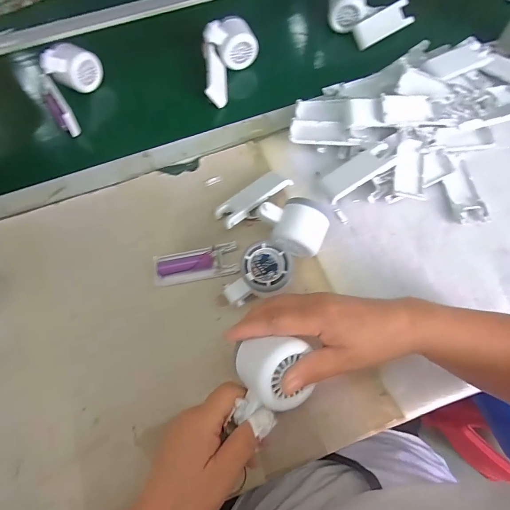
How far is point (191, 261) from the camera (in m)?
0.397
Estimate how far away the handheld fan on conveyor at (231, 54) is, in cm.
50.4
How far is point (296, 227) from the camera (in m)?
0.370
